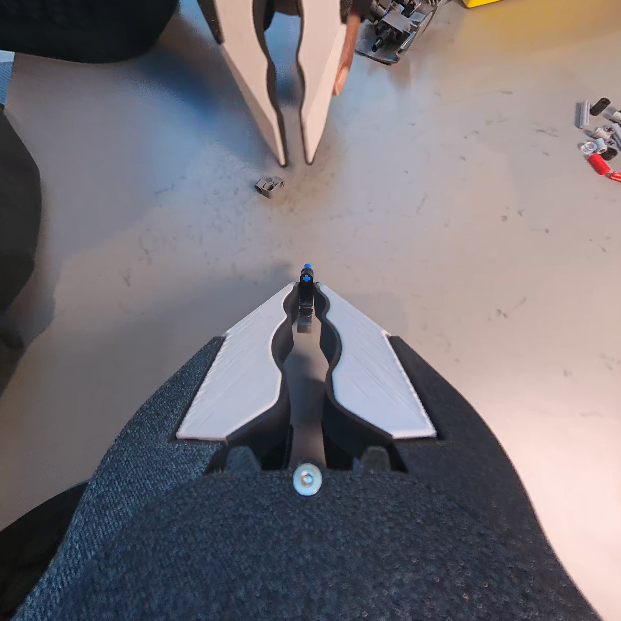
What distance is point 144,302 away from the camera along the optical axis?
168 millimetres

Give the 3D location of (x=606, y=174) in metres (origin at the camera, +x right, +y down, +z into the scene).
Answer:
(0.207, -0.095, 0.182)

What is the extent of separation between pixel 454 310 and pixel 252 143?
0.621 ft

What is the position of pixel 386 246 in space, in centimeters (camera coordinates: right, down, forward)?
(5.1, -4.2, 17.4)

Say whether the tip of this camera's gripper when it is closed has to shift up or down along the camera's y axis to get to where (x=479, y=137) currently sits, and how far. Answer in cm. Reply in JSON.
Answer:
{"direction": "up", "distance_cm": 11.5}

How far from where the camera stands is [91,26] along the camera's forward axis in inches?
8.46

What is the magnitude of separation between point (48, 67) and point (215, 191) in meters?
0.208

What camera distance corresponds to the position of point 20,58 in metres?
0.232

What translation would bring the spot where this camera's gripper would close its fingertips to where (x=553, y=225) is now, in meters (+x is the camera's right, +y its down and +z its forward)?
(0.162, -0.042, 0.021)

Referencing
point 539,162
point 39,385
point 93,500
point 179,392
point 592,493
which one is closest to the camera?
point 93,500

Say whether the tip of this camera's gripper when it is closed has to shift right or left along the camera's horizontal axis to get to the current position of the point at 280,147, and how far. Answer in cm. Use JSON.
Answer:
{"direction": "left", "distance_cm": 1.9}

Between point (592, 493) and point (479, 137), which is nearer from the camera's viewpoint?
point (592, 493)

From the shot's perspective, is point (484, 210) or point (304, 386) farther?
point (484, 210)

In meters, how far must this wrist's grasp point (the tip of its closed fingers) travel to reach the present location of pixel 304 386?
0.058

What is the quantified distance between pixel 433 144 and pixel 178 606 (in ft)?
0.833

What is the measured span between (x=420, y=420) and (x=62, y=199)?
0.268 meters

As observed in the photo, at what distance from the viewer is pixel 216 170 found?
0.637 feet

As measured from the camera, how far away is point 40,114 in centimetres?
21.4

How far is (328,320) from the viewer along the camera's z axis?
0.105 meters

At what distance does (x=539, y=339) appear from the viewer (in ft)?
0.504

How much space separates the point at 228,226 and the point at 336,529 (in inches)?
7.01

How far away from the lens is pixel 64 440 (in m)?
0.147

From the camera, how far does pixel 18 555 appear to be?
0.116 meters

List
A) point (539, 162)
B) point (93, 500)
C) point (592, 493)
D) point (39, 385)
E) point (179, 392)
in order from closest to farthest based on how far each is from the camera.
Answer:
point (93, 500)
point (179, 392)
point (592, 493)
point (39, 385)
point (539, 162)

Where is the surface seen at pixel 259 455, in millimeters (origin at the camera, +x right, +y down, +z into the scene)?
(-15, 42, 75)

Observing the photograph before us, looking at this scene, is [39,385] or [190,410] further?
[39,385]

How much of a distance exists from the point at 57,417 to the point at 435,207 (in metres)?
0.269
